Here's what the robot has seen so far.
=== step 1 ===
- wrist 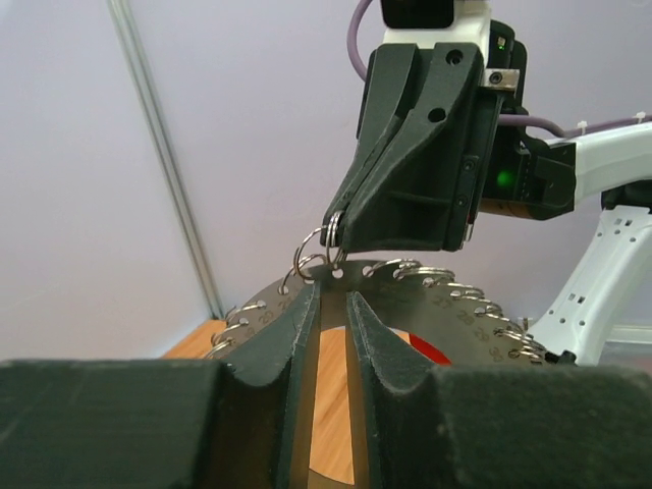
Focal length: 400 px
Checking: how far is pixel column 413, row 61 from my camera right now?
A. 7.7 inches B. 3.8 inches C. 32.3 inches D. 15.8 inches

A

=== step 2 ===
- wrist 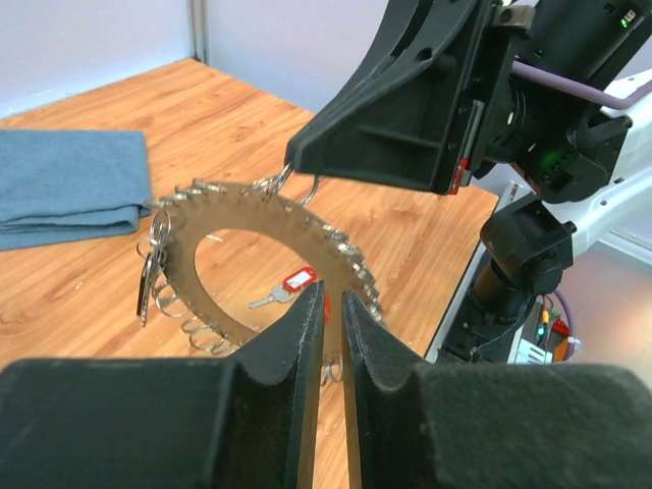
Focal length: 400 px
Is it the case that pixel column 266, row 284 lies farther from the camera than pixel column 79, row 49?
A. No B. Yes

A

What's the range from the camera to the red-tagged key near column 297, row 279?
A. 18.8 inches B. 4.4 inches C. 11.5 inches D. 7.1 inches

A

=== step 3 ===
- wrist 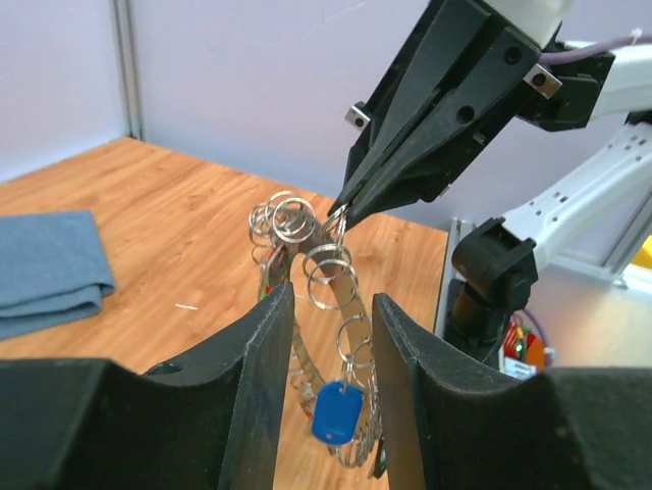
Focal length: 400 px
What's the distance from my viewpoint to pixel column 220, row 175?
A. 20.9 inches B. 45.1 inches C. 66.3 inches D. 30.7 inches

D

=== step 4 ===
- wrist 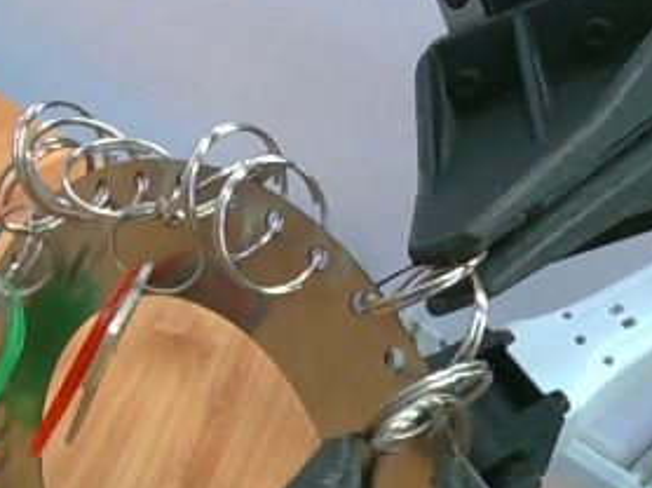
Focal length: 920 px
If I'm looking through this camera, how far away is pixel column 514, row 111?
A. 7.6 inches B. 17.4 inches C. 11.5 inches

A

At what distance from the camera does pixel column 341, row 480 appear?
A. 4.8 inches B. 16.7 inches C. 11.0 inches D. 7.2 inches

A

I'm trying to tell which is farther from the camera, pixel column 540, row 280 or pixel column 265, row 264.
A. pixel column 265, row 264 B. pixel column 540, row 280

B

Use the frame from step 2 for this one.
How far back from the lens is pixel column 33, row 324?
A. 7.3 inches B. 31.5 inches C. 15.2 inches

C

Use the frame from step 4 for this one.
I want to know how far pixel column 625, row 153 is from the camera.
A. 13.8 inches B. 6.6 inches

B

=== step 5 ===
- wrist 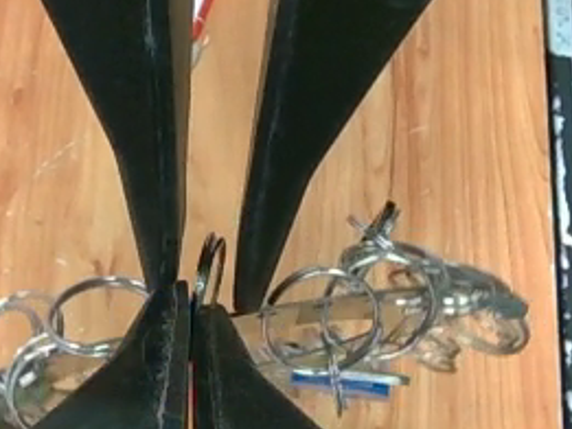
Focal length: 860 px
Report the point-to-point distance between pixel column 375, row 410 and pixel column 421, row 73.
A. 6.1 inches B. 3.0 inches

A

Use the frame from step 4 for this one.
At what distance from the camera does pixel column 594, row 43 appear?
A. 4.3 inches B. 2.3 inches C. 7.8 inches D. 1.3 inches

C

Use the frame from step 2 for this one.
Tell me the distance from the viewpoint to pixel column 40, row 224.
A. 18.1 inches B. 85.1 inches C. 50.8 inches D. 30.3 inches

A

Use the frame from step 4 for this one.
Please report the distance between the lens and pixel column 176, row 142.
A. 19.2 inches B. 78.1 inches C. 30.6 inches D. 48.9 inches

C

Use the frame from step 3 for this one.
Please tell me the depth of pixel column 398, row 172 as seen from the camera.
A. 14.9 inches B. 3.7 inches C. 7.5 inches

C

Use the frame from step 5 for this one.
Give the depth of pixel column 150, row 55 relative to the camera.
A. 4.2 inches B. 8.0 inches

A

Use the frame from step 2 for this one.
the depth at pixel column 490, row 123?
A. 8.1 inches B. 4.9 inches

A

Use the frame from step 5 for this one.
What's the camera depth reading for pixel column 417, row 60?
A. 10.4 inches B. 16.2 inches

B

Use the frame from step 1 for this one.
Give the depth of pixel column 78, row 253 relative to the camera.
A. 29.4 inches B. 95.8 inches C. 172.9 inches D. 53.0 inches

A

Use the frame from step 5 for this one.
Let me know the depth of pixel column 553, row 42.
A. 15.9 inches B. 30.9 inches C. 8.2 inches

A

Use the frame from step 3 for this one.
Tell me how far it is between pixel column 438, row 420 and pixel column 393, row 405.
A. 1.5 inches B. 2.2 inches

A

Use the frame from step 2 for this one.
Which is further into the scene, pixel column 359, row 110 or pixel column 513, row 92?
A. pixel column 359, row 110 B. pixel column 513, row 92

B

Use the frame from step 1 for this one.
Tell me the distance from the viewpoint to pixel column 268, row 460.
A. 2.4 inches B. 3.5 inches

A

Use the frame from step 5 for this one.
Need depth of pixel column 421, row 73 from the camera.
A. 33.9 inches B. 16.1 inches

B

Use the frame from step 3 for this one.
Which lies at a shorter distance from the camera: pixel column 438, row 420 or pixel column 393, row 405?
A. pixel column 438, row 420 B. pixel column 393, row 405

A

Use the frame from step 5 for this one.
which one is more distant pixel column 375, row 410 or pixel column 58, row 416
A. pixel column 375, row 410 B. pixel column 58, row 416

A

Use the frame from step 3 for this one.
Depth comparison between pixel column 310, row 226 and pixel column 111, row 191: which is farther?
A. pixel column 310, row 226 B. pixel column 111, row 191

B

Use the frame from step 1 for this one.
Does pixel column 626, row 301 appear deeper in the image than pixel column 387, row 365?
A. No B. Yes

B

